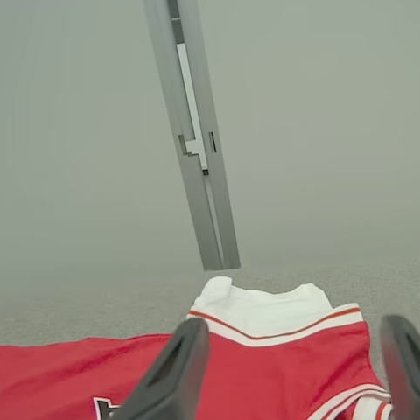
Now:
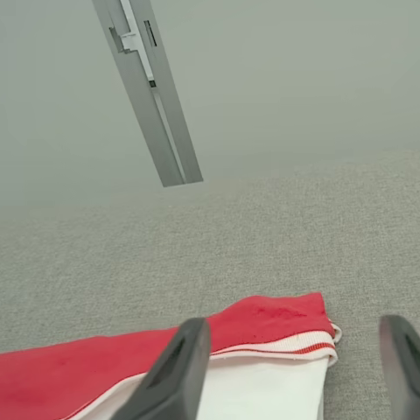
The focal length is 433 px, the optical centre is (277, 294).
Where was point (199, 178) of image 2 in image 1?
[237, 265]
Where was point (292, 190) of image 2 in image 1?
[339, 281]
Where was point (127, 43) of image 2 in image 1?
[190, 147]
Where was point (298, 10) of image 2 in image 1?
[338, 132]
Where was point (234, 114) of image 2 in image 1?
[274, 211]
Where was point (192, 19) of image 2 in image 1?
[247, 133]
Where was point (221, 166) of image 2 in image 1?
[257, 254]
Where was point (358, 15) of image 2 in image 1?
[388, 139]
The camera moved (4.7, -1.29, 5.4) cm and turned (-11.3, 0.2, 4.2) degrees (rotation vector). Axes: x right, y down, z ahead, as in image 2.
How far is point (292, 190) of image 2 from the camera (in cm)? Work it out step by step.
Match in image 1: (339, 281)
Lens distortion: small
Without the rotation = (339, 281) rotated by (11.3, -0.2, -4.2) degrees = (335, 189)
Parallax in x = 335 - 292 = 43 px
Pixels from centre = 335 - 277 = 58 px
Depth = (focal length * move right - pixels from centre * move ahead) / parallax = (433 * 4.7 - 58 * 5.4) / 43 = (2035.1 - 313.2) / 43 = 1721.9 / 43 = 40.0 cm
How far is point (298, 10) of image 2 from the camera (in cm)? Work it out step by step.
Match in image 1: (338, 132)
Lens distortion: too large to triangulate
Depth by eye ~ 62.2 cm
